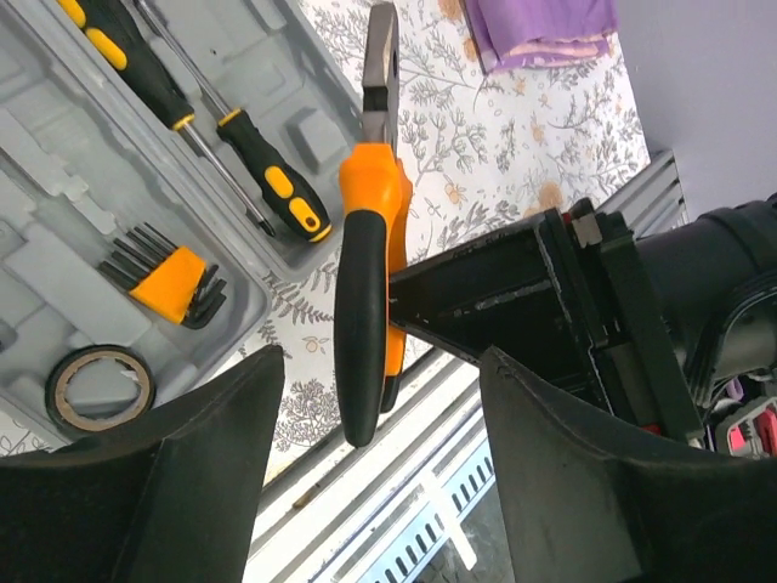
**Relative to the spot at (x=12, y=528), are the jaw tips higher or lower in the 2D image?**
The jaw tips are higher in the 2D image.

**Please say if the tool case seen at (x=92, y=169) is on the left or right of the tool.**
Left for the tool case.

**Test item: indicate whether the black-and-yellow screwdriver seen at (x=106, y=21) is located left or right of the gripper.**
Looks like left.

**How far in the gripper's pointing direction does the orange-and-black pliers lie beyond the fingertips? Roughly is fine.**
5 cm ahead.

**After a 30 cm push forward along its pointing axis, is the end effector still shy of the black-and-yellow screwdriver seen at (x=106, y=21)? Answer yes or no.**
No.

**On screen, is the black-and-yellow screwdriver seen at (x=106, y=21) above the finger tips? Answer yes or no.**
Yes.

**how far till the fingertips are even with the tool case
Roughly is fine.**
Around 11 cm forward.

